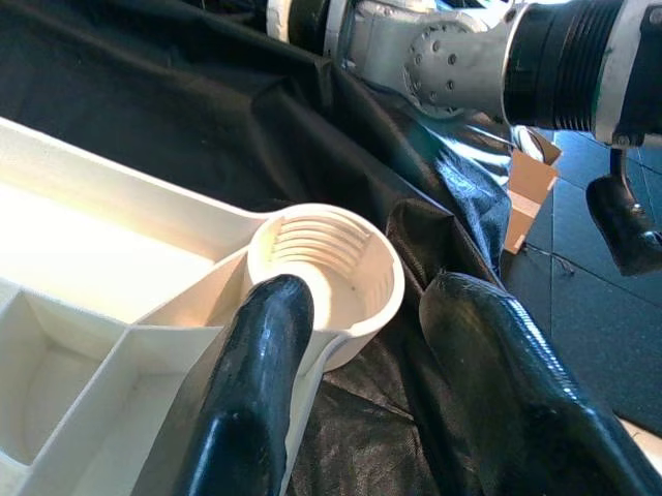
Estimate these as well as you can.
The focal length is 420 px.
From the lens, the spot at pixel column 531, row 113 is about 0.184 m away.
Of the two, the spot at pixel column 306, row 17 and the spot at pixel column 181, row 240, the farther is the spot at pixel column 306, row 17.
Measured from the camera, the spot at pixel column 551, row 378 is 0.060 m away.
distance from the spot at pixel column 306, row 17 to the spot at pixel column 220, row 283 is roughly 0.160 m
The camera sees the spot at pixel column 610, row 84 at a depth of 0.155 m.
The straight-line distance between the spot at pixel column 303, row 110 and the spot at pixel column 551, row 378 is 0.172 m.
